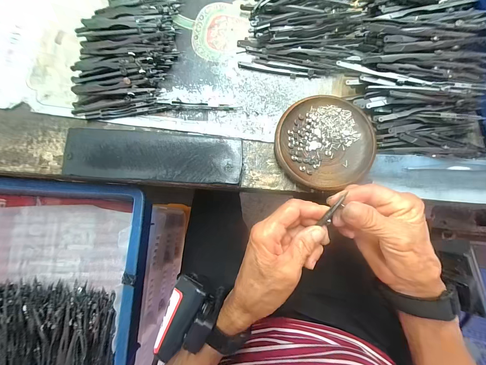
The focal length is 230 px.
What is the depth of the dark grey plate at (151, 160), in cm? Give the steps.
Endpoints: (64, 152), (242, 160)
Actual size ≈ 21.5 cm
Apparent size = sqrt((242 - 64)^2 + (160 - 152)^2) = 178 px
Depth = focal length * actual size / apparent size = 230 * 21.5 / 178 = 27.8 cm
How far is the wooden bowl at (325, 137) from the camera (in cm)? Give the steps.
Endpoints: (274, 143), (376, 143)
Actual size ≈ 12.4 cm
Apparent size = 376 - 274 = 102 px
Depth = focal length * actual size / apparent size = 230 * 12.4 / 102 = 28.0 cm
